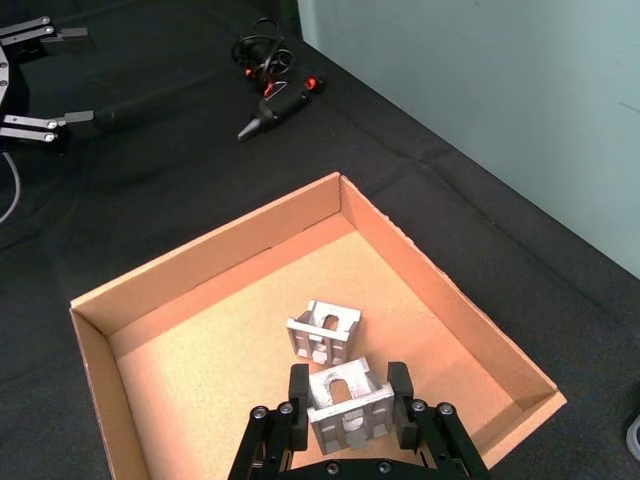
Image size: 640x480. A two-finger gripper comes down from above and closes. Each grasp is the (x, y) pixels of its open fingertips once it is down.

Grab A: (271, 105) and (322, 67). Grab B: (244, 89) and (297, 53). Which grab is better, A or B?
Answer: B

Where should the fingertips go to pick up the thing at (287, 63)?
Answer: [[251, 93], [306, 62]]

